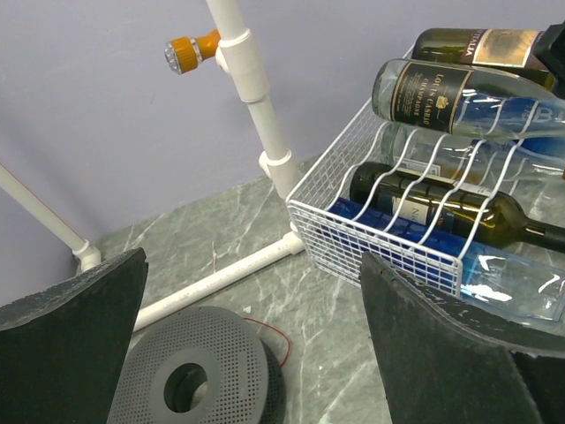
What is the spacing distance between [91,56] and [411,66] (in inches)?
17.54

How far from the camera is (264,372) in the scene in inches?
16.06

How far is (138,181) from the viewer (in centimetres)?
69.2

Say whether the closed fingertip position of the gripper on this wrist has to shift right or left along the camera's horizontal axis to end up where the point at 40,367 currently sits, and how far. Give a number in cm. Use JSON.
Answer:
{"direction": "left", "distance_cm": 3.9}

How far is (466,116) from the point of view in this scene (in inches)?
17.97

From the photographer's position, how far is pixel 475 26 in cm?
61.6

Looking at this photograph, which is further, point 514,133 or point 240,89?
point 514,133

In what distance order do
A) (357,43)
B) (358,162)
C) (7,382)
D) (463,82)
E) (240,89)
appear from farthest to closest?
1. (357,43)
2. (358,162)
3. (463,82)
4. (240,89)
5. (7,382)

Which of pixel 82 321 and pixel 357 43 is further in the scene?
pixel 357 43

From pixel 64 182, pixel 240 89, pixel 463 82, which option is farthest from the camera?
pixel 64 182

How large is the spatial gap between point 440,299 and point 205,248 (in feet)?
1.892

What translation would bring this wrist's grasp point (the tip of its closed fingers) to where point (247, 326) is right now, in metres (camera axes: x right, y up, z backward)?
(-0.030, -0.117, -0.301)

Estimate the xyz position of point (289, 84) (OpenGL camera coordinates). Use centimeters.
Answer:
(1.0, 20.8, -62.4)

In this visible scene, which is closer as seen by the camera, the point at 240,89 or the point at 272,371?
the point at 240,89

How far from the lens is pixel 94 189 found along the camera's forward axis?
68.8 cm

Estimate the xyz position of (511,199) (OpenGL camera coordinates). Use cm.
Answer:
(27.3, 1.5, -46.1)

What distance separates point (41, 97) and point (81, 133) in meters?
0.077

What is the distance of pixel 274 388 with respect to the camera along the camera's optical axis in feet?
1.411

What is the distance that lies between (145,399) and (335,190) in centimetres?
34.7

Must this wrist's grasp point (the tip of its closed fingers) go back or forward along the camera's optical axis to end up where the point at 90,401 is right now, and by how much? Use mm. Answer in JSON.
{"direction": "back", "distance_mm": 49}

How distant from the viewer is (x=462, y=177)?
0.504 meters

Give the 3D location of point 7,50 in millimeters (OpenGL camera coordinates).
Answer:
(-385, 226, -515)

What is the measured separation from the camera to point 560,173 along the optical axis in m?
0.480

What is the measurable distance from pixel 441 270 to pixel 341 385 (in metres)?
0.183

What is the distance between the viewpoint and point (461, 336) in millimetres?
76

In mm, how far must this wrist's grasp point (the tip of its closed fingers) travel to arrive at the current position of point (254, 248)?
468

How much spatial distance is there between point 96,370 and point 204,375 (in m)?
0.389
